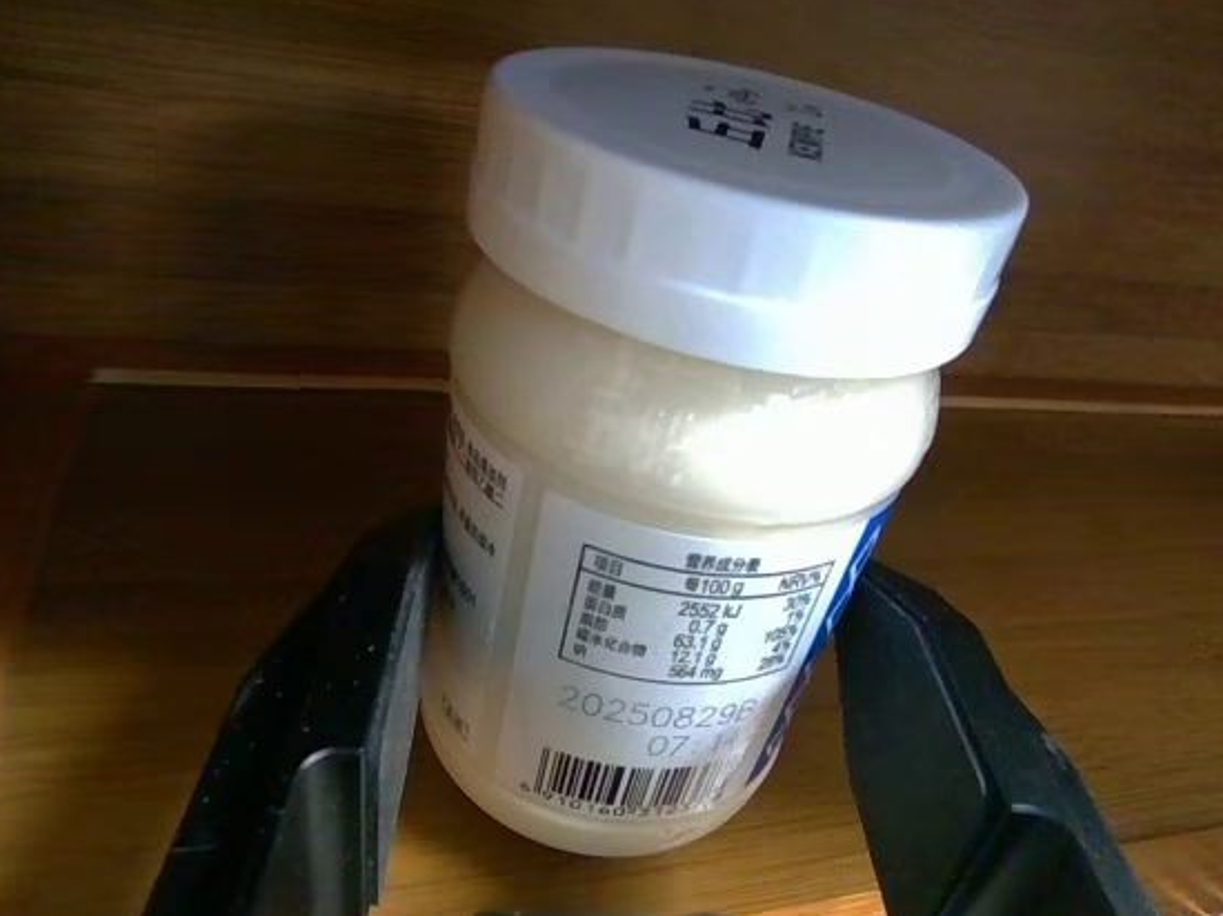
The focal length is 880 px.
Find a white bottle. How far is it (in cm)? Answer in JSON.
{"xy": [734, 272], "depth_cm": 6.7}
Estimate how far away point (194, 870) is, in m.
0.062
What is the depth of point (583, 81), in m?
0.085
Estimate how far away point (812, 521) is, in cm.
8.2
